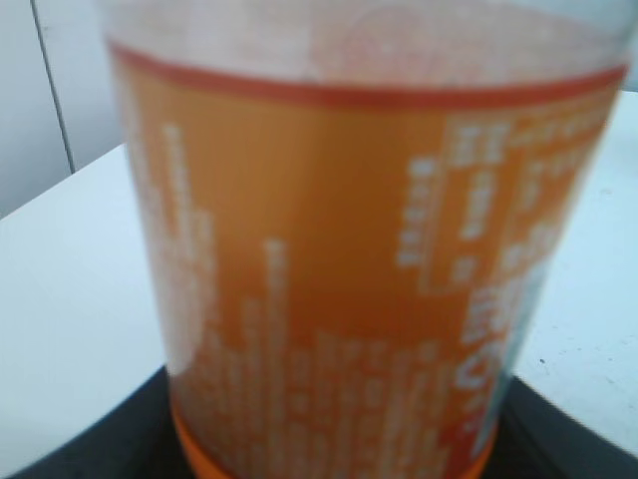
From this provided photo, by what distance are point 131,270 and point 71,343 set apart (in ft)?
0.234

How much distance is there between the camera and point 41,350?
31.8 centimetres

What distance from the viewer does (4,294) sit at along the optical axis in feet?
1.165

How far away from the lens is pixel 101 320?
0.339m

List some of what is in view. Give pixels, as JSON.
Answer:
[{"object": "label", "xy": [339, 280]}]

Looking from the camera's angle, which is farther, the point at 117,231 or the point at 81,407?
the point at 117,231

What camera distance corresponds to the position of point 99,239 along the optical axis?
1.337 ft

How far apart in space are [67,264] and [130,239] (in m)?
0.049

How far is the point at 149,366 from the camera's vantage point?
311 millimetres

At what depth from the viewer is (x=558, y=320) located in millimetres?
348

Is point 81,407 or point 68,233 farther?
point 68,233

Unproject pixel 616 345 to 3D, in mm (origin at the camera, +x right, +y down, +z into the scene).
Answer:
(199, 82, 331)

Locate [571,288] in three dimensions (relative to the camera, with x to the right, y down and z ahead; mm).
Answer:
(191, 50, 374)

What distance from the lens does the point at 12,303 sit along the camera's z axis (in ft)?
1.146

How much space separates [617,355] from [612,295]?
0.198 ft

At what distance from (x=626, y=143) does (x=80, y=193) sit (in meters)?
0.584

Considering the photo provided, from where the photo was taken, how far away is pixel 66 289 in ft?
1.185
